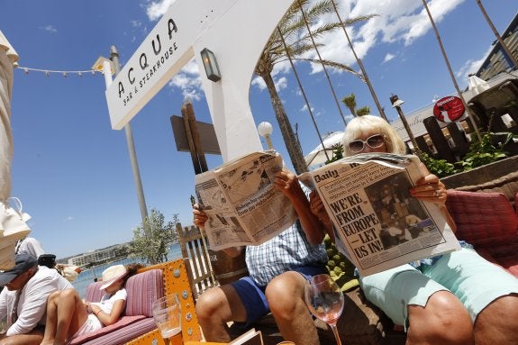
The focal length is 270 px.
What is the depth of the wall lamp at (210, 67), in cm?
231.2
